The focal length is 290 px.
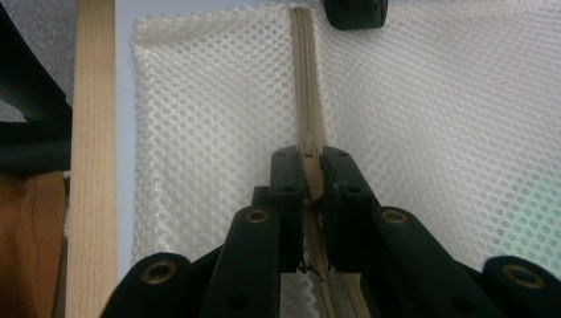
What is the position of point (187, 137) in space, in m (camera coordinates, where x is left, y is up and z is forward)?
(0.038, 0.009, 0.119)

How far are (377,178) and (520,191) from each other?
0.064m

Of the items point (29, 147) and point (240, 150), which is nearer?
point (240, 150)

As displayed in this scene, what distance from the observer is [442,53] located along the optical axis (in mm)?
144

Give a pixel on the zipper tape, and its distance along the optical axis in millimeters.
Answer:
(303, 80), 129 millimeters

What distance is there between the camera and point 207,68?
12.9cm

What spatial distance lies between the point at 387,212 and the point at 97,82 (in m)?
0.146

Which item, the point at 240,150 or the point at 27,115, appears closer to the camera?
the point at 240,150

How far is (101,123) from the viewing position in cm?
13.6

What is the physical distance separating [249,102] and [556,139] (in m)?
0.142

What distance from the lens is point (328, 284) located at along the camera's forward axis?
0.285 ft

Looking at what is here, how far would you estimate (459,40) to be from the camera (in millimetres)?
147

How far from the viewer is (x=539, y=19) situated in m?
0.152

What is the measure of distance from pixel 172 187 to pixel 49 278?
103 millimetres

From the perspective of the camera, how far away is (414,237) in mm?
61

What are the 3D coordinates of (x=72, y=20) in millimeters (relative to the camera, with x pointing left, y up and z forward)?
(586, 389, 804)

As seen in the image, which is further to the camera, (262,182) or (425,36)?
(425,36)

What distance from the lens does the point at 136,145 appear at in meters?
0.122
